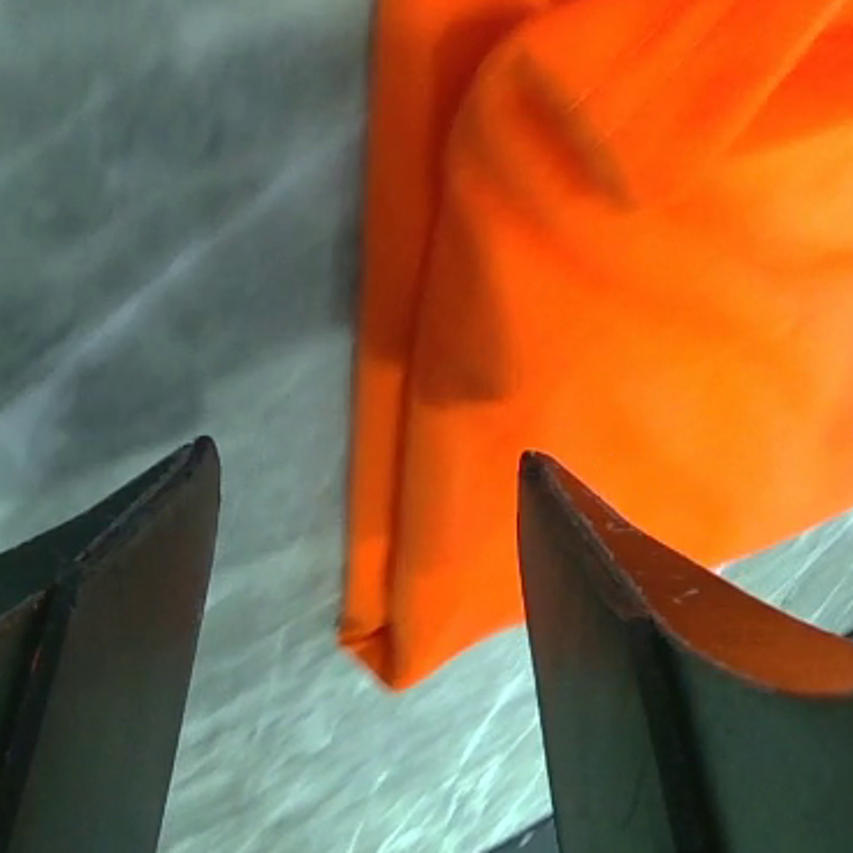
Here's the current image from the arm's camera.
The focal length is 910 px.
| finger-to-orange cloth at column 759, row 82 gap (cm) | 8.2 |
